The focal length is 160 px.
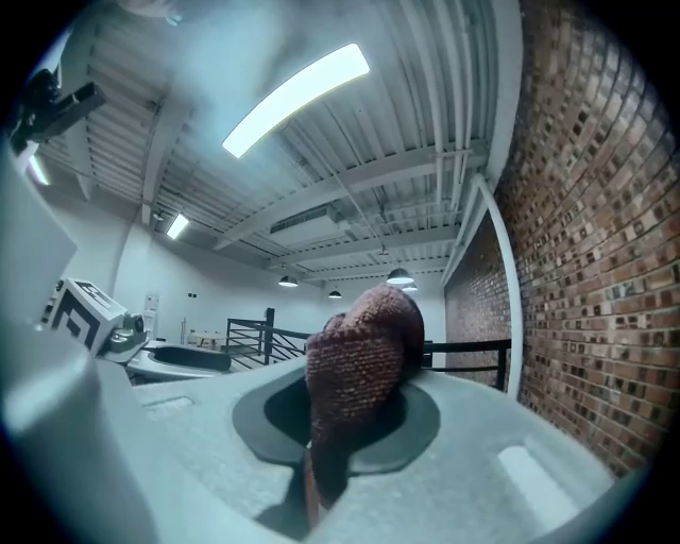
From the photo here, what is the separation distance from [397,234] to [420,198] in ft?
4.093

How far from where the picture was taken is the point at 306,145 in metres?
1.499

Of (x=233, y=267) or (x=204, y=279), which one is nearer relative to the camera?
(x=204, y=279)

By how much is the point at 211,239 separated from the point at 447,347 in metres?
5.251

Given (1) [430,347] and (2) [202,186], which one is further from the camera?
(2) [202,186]

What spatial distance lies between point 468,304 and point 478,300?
2.170ft

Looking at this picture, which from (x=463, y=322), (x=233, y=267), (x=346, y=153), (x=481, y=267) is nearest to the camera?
(x=346, y=153)

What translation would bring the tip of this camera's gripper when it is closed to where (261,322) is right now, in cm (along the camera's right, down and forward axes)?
(-196.7, 112.6, 356.9)

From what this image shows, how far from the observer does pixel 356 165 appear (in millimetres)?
1772

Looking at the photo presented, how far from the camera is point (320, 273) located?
594.4 centimetres

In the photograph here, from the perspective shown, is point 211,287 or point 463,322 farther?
point 211,287

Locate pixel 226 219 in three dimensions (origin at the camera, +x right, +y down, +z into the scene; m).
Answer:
(-2.436, -1.179, 2.904)

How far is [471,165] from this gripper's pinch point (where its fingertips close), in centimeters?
209.0

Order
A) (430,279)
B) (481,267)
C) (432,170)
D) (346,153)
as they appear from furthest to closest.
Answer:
(430,279)
(481,267)
(346,153)
(432,170)

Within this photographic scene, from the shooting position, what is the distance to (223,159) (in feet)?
5.105

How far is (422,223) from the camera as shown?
2.890 meters

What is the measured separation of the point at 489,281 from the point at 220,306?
18.613 feet

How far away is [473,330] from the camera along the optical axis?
2242 millimetres

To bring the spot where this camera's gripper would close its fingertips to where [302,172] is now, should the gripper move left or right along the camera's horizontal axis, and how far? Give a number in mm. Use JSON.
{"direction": "left", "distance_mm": 516}

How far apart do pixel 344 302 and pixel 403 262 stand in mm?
2715

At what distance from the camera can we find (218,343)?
11.192 ft

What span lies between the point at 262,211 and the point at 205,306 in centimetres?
301.1

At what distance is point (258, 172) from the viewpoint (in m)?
1.857

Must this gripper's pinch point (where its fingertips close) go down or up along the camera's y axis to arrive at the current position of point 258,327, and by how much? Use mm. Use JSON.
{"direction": "down", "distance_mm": 796}

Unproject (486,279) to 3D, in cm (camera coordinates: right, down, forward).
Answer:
(191.3, 6.7, 171.8)

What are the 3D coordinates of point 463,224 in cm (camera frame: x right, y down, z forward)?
(178.6, -73.6, 197.7)

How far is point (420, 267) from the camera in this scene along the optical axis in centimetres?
475.0
